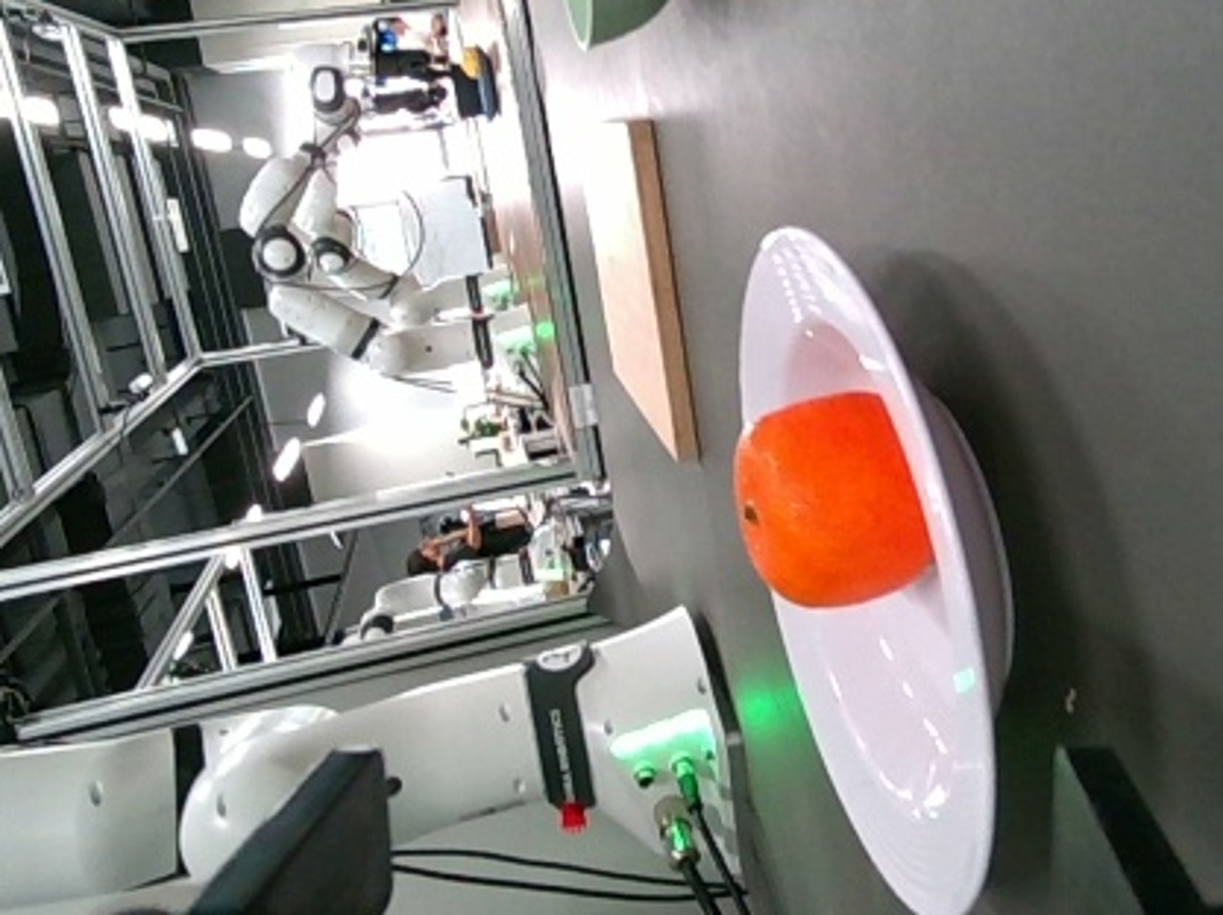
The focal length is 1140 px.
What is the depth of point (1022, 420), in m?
0.295
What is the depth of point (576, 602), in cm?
159.3
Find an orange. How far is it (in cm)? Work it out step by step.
Pixel: (834, 500)
Edges: (793, 402), (860, 602)
Size in the image = sqrt((860 - 793)^2 + (602 - 402)^2) = 211 px
True size ≈ 6.4 cm
Depth = focal length * true size / size in the image = 1140 * 6.4 / 211 = 34.6 cm
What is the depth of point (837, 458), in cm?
33.1
